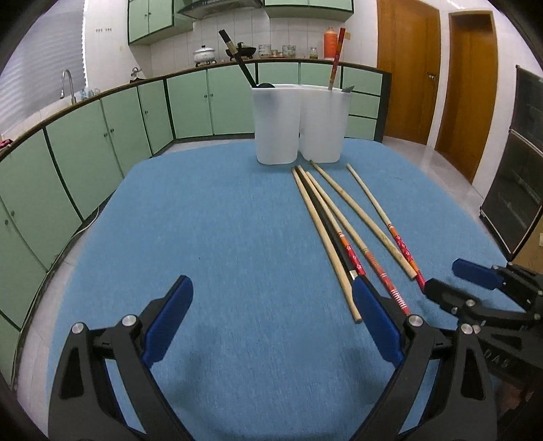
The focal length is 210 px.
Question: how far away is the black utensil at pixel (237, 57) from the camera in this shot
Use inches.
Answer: That's 8.0 inches.

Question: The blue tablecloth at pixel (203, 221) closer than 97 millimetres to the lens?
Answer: nope

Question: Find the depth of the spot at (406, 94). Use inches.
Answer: Roughly 69.2 inches.

